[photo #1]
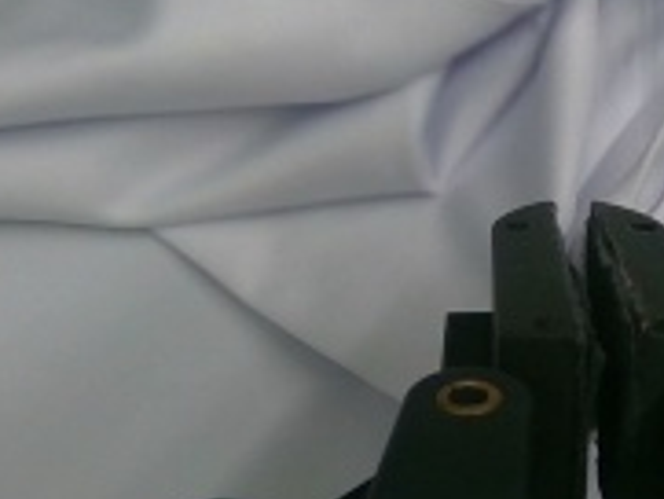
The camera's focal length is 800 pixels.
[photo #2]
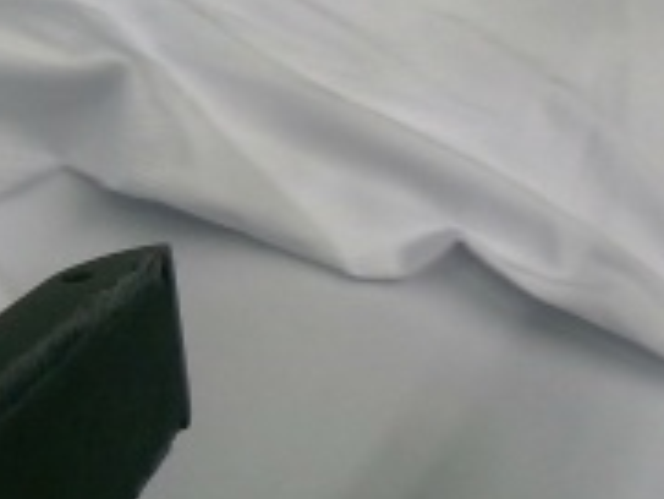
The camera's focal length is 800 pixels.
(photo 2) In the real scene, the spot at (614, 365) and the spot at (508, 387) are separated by 2.7 centimetres, point to point.
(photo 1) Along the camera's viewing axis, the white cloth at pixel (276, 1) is 15.3 centimetres out.
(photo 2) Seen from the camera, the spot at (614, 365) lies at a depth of 17.7 centimetres.
